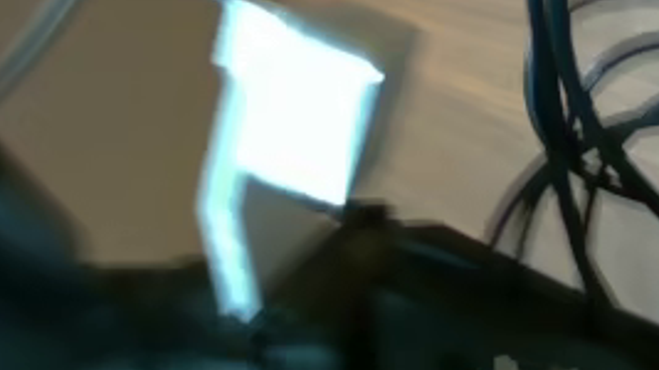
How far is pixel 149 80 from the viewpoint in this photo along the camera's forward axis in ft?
3.058

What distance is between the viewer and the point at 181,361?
19.3cm

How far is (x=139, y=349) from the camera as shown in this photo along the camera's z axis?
7.93 inches

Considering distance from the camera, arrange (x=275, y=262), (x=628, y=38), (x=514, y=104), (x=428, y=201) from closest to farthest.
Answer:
1. (x=275, y=262)
2. (x=628, y=38)
3. (x=514, y=104)
4. (x=428, y=201)

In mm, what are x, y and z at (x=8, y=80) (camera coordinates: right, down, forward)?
(-355, -117, 892)

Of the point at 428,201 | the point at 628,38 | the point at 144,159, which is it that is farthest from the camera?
the point at 144,159

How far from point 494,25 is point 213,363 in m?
0.317

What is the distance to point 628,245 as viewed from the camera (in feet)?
1.055

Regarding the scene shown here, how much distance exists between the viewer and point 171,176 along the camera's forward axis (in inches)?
38.61

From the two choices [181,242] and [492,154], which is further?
[181,242]

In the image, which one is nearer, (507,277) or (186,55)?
(507,277)

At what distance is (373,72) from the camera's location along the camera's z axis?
16.6 cm

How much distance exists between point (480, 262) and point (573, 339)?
0.102ft

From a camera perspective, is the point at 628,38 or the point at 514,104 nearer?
the point at 628,38

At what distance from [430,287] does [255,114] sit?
5.7 centimetres

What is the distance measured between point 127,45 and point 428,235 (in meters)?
0.766

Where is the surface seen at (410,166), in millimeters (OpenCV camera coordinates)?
(53, -13, 518)

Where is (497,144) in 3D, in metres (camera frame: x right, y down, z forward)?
(0.090, -0.022, 0.424)

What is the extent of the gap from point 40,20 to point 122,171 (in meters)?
0.198

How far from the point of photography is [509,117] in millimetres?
414

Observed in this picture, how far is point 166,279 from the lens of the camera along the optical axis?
214 millimetres

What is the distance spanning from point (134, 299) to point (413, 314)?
0.243 ft

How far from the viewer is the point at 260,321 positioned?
17.6 centimetres
